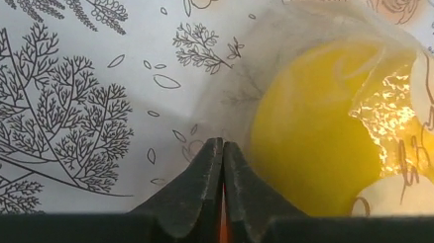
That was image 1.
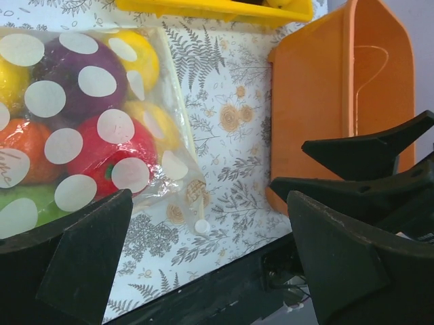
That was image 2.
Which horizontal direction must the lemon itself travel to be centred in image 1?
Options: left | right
left
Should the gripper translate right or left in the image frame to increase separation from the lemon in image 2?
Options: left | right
right
